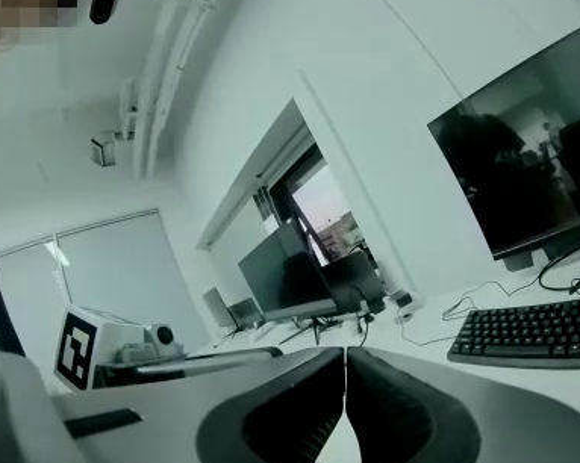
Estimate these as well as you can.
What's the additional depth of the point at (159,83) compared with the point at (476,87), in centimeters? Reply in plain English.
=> Estimated 140.4cm.
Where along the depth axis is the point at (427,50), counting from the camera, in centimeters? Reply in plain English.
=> I'd estimate 56.1cm.
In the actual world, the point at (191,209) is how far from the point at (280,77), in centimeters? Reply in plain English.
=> Around 194.4cm, point to point.
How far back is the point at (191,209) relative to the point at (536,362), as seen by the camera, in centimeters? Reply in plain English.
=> Something like 245.1cm.
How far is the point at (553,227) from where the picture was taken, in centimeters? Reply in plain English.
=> Looks like 28.1cm.
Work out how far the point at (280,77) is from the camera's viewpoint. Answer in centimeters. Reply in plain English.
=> 110.1cm from the camera.
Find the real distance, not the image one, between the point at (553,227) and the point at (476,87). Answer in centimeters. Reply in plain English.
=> My estimate is 48.9cm.
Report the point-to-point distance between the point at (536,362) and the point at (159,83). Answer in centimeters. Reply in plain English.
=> I'd say 281.3cm.
